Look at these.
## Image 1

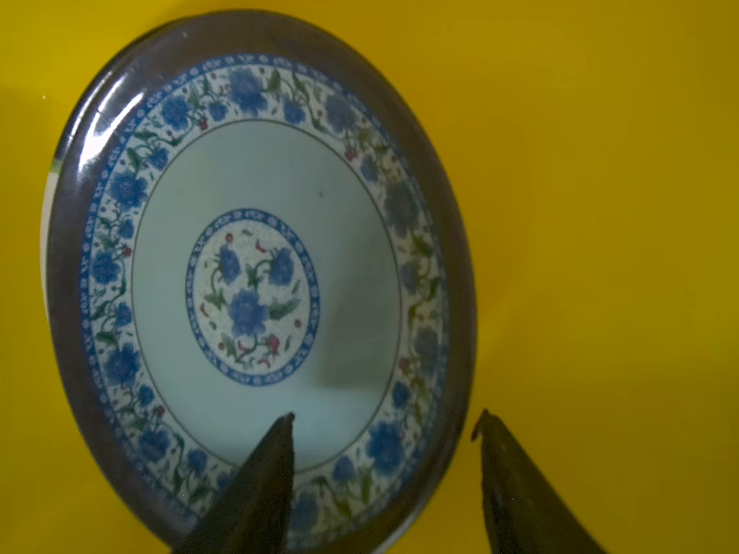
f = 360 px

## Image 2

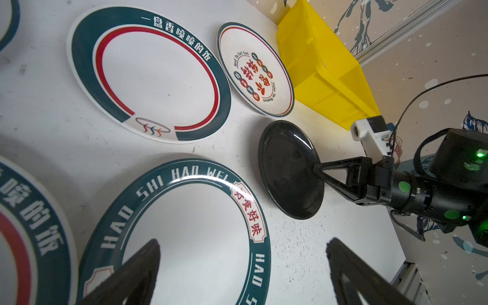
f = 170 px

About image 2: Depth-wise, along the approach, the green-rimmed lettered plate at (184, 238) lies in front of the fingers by 5.8 cm.
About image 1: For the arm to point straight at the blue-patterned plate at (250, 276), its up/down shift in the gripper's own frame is 2.2 cm up.
